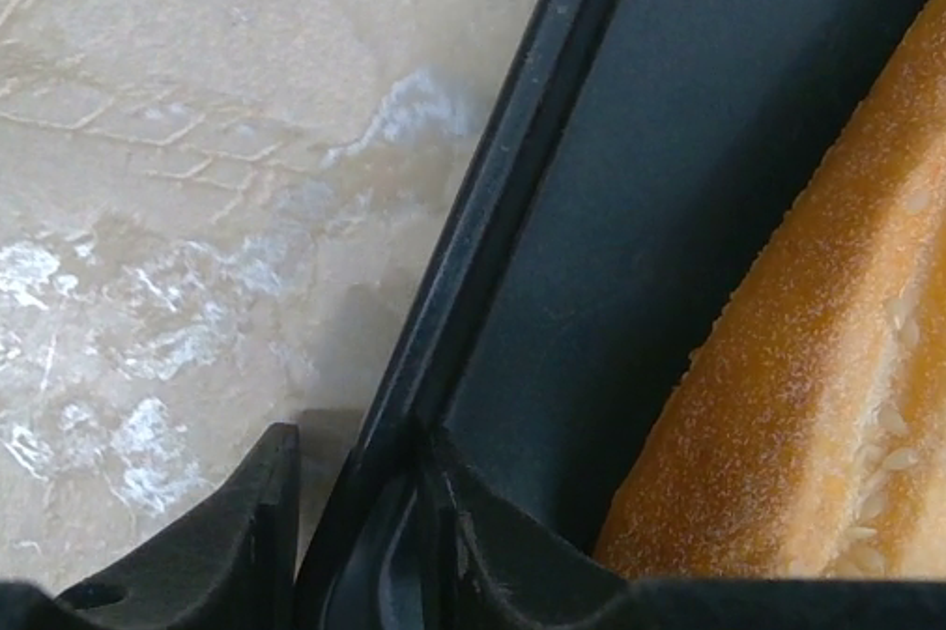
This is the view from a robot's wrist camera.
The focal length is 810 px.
Which way, and how far, should the hand shift sideways to be centered on the baguette-shaped loaf at x=898, y=432?
The lateral shift required before the jaws line up with the baguette-shaped loaf at x=898, y=432 is 95 mm right.
